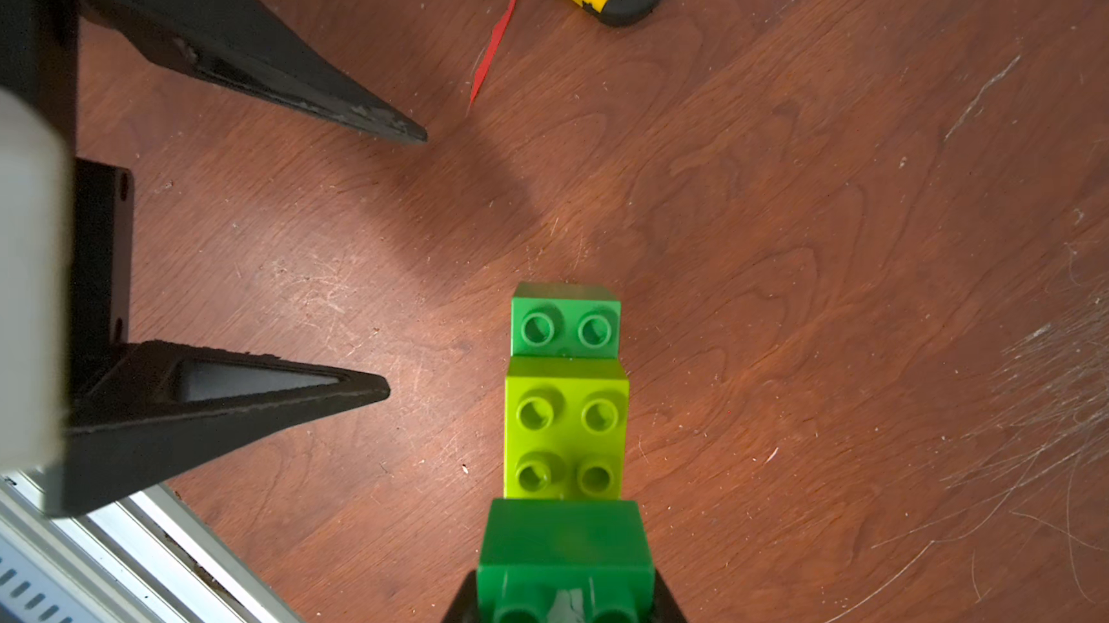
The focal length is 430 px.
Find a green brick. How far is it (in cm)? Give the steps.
Position in the image: (567, 569)
Edge pixels: (480, 608), (649, 611)
Size in pixels = √((649 − 480)² + (611 − 608)²) = 169 px
Real size ≈ 3.2 cm
Depth = focal length × real size / size in pixels = 430 × 3.2 / 169 = 8.1 cm
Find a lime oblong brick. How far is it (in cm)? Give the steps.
Position in the image: (567, 396)
Edge pixels: (504, 426), (626, 431)
Size in pixels = √((626 − 504)² + (431 − 426)²) = 122 px
Real size ≈ 2.9 cm
Depth = focal length × real size / size in pixels = 430 × 2.9 / 122 = 10.2 cm
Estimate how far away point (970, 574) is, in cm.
32.9
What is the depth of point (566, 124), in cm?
23.6
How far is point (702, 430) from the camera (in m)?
0.285
